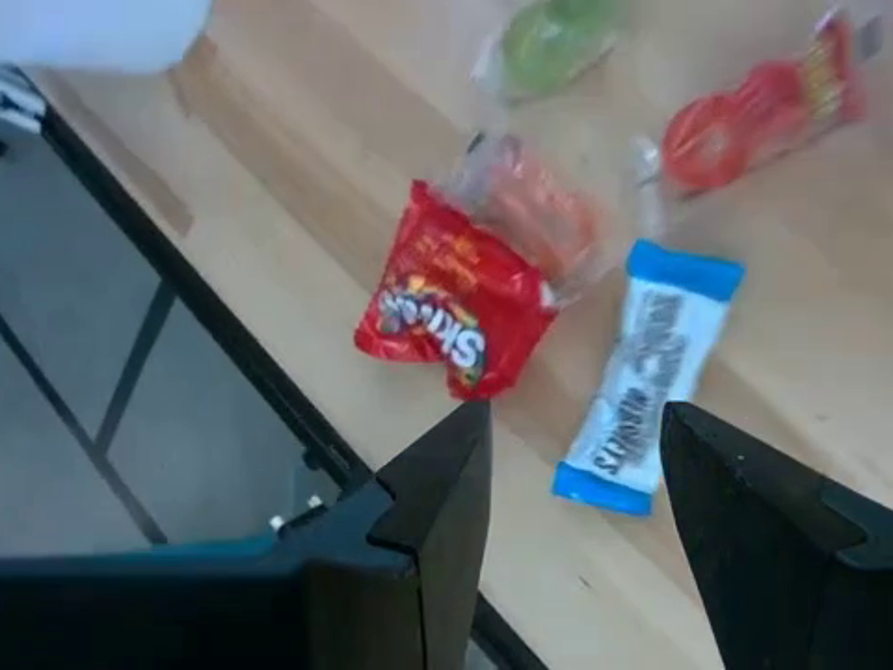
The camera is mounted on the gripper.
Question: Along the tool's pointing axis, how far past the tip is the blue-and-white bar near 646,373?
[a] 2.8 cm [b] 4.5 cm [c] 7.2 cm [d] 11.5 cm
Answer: c

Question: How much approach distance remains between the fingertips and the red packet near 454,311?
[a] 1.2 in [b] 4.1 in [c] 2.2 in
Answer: b

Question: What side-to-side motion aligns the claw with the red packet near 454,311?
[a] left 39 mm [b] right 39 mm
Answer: a

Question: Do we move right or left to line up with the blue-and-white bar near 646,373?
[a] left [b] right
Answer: b

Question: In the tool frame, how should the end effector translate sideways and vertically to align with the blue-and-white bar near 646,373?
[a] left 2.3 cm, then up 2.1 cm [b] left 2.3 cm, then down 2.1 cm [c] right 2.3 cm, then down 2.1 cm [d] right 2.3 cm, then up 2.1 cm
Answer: c

